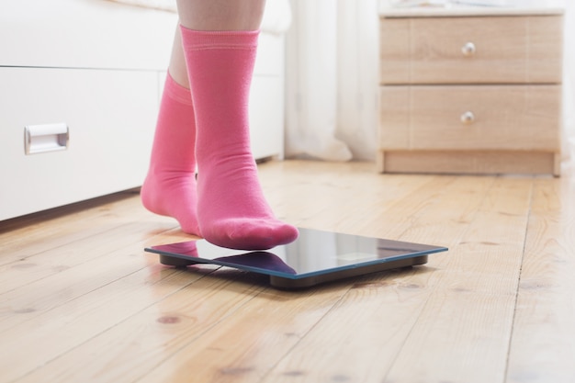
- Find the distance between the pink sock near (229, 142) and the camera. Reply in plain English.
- It's roughly 1.72 m from the lens.
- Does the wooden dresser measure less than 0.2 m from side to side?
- No
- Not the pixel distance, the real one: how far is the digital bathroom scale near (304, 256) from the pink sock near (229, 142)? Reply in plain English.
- It's about 0.19 m.
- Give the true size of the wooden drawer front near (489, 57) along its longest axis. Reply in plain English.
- It comes to about 0.40 m.
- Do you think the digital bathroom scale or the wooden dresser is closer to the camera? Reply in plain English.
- It looks like the digital bathroom scale is nearer.
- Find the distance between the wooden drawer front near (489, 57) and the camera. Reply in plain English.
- 2.84 m.
